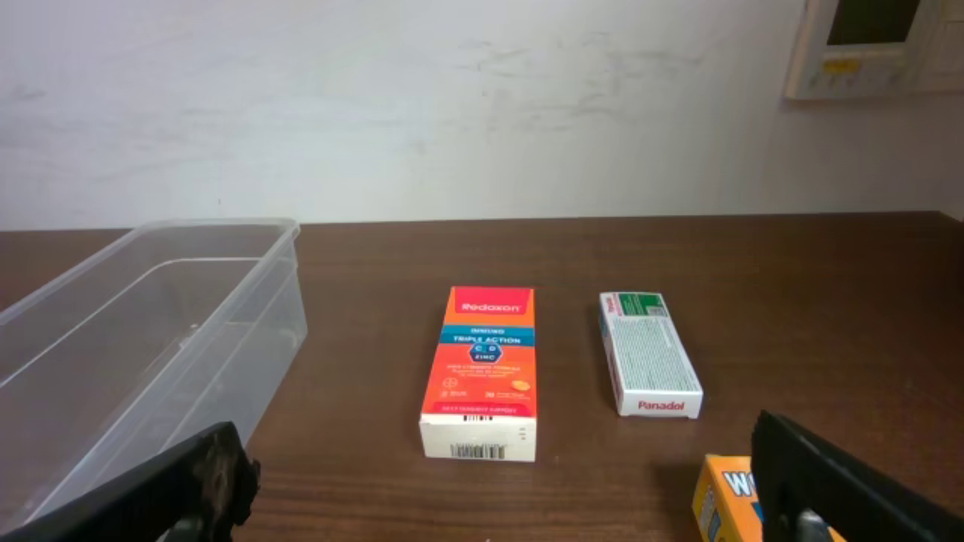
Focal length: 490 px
If the photo were flipped horizontally, which side would the container at column 152, row 344 be on, right or left? Format: JSON
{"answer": "right"}

To centre the container at column 152, row 344, which direction would be productive to pan, left or right? Format: JSON
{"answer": "left"}

